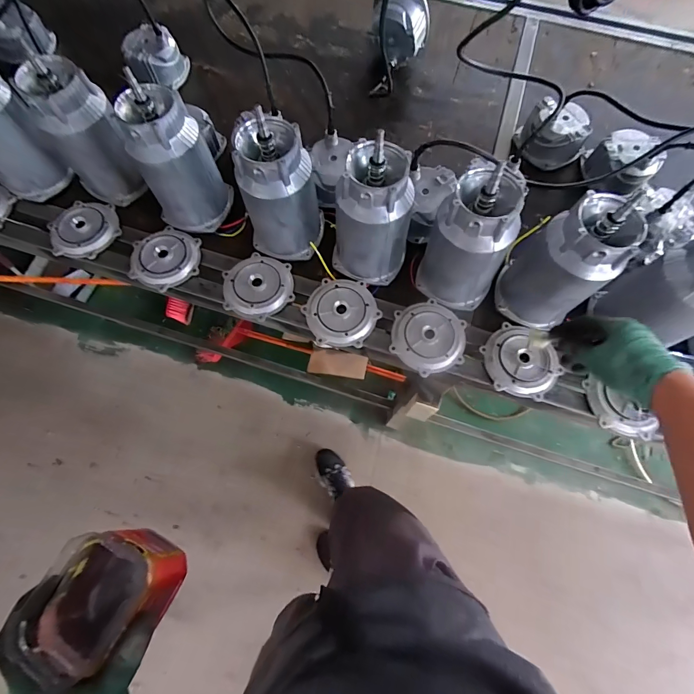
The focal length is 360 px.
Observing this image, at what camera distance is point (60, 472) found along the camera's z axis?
1407 millimetres

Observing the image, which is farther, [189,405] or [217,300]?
[189,405]

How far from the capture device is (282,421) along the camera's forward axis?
1.425 m

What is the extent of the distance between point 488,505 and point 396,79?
1.383 metres

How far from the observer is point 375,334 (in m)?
0.652

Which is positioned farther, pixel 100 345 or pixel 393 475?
pixel 100 345

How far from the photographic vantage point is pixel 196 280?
0.680 meters

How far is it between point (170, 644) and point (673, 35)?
2253 mm

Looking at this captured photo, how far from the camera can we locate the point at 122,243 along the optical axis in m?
0.732

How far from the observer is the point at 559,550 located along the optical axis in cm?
127.1

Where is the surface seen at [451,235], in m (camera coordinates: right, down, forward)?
(0.152, -0.161, 0.526)

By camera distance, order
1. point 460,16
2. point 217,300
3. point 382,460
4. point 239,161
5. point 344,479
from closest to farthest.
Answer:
point 239,161 → point 217,300 → point 460,16 → point 344,479 → point 382,460

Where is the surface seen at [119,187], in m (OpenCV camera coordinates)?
(-0.462, -0.324, 0.739)

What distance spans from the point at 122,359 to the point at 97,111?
3.727 feet

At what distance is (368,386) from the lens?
4.507ft

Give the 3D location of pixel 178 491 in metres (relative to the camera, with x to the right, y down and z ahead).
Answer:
(-0.628, 0.540, 1.355)

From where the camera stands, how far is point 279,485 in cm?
134.3

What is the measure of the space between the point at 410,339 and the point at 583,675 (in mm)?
1318

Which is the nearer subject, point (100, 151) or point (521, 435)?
point (100, 151)

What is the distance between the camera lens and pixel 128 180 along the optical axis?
2.394 feet

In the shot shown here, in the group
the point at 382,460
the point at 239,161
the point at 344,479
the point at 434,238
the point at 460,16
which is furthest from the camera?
the point at 382,460

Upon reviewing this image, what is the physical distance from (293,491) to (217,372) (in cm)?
55.8

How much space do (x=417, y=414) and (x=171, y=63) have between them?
986 mm
